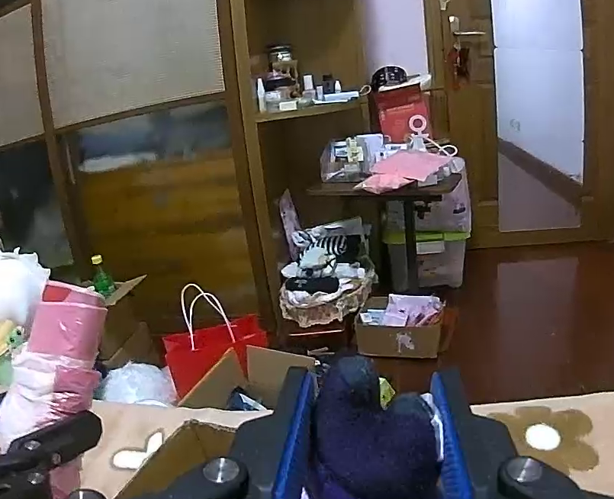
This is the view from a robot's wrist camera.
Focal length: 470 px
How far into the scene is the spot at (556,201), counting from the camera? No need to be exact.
6 ft
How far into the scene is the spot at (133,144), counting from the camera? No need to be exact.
5 ft
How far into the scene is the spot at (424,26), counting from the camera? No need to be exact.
5 ft
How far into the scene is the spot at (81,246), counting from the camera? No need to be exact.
5 ft
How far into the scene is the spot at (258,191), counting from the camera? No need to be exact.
4 ft
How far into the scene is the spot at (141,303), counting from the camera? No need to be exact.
5 ft
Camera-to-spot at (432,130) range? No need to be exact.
6 ft
